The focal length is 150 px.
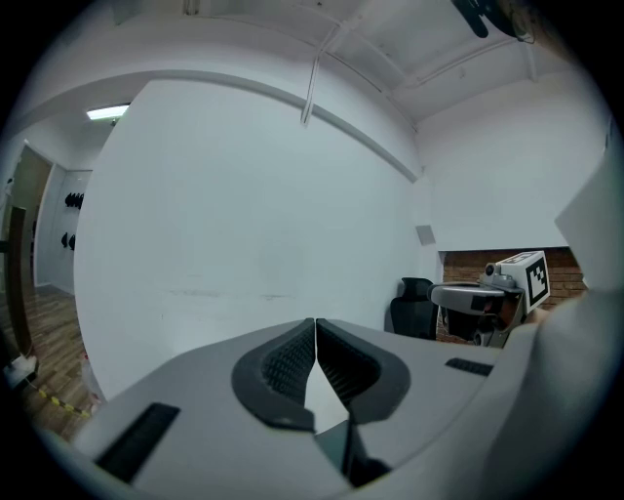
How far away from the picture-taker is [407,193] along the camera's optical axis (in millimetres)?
1154

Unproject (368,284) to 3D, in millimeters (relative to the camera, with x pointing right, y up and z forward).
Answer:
(344, -218, 860)

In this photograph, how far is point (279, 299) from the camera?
23.98 inches

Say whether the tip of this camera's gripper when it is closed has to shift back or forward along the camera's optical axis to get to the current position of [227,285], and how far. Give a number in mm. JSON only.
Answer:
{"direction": "forward", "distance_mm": 406}

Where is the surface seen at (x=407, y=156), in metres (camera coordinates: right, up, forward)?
(0.917, 0.895, 1.138)

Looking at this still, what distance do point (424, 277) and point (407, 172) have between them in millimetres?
1023

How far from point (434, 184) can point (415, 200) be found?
12.21 inches

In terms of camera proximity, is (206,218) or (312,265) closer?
(206,218)

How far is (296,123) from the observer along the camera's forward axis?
66.3 cm

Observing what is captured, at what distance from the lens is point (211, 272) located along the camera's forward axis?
488 millimetres

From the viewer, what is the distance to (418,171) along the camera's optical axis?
123.9 cm

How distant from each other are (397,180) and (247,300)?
138.1 cm

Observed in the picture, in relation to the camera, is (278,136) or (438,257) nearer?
(278,136)

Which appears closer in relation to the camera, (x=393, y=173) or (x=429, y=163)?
(x=393, y=173)

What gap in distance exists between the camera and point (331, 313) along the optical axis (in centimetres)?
72.8

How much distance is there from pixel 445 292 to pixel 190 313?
727 millimetres

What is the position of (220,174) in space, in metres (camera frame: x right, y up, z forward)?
(-0.369, 0.304, 0.502)

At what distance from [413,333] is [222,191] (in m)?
1.429

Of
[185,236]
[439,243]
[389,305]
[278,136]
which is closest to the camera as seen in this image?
[185,236]

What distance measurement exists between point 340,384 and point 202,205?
2.115 ft

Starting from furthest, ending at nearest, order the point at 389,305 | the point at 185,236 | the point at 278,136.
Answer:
the point at 389,305, the point at 278,136, the point at 185,236

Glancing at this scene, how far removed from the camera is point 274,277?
603mm

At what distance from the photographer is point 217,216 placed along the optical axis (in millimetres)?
503

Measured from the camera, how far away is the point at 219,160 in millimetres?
497

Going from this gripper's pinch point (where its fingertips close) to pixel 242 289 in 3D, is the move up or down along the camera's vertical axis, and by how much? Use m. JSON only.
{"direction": "down", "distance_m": 0.106}

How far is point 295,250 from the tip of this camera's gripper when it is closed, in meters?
0.547

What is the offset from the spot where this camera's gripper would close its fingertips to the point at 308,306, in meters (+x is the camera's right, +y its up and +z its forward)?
(-0.025, -0.217, 0.562)
